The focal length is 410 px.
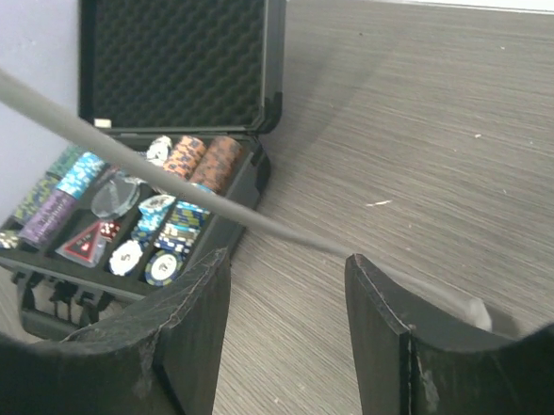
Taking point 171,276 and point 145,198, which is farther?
point 145,198

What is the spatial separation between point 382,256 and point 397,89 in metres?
0.235

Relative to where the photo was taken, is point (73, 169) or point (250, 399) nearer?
point (250, 399)

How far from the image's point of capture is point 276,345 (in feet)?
1.151

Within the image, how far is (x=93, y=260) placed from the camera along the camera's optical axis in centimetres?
43.6

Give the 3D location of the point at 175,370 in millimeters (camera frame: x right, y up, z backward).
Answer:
(-20, -33, -82)

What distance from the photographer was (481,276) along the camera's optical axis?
0.319 meters

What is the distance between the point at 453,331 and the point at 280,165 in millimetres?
424

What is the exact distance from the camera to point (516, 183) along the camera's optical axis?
35.6 cm

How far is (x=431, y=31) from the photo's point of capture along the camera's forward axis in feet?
1.774

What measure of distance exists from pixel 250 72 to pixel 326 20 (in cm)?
26.4

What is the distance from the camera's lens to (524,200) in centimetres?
34.4

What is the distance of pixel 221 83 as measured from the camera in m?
0.503

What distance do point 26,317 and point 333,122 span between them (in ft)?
1.370

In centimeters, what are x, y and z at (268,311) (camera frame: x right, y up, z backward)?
(-0.7, -9.6, -37.4)

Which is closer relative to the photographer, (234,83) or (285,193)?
(285,193)

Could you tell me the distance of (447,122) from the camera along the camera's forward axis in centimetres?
43.2

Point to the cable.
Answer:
(135, 166)
